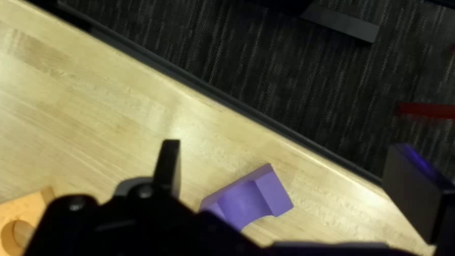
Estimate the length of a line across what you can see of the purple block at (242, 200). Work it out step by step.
True size ≈ 3.9 cm
Edges: (233, 182), (253, 220)
Apparent size = √((253 − 233)² + (220 − 182)²) = 43 px
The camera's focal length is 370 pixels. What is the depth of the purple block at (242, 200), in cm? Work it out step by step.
Distance from the camera = focal length × true size / apparent size = 370 × 3.9 / 43 = 33.6 cm
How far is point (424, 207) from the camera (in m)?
0.130
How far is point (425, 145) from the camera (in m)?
1.326
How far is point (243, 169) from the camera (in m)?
0.365
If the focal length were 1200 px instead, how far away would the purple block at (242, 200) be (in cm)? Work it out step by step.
Distance from the camera = focal length × true size / apparent size = 1200 × 3.9 / 43 = 108.8 cm
